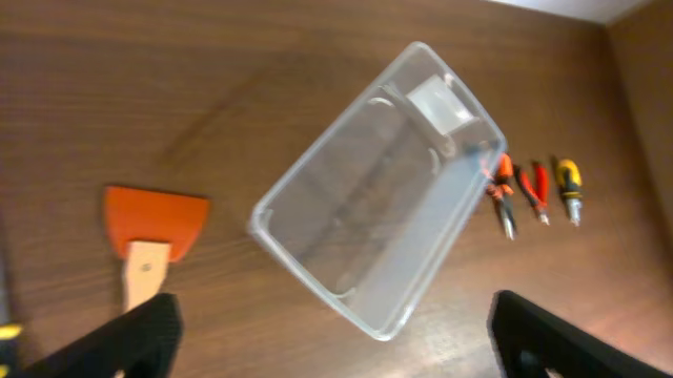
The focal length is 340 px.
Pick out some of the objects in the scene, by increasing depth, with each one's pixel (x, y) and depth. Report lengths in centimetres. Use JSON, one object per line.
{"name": "orange scraper", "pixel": [148, 230], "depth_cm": 34.1}
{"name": "clear plastic bin", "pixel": [366, 217], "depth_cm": 45.7}
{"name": "orange pliers", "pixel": [498, 188], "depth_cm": 56.3}
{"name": "red pliers", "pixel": [536, 196], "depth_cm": 61.2}
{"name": "yellow black tool", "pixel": [568, 176], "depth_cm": 63.3}

